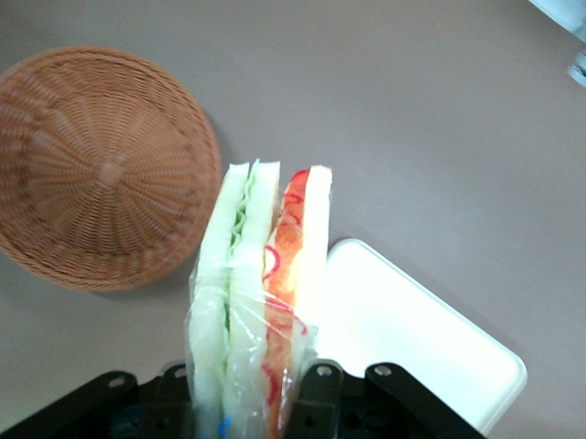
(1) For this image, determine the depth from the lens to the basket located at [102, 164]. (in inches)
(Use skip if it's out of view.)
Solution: 18.3 inches.
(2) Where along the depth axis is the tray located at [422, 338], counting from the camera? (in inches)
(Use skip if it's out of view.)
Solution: 21.2 inches.
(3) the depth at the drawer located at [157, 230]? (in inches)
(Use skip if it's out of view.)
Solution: skip
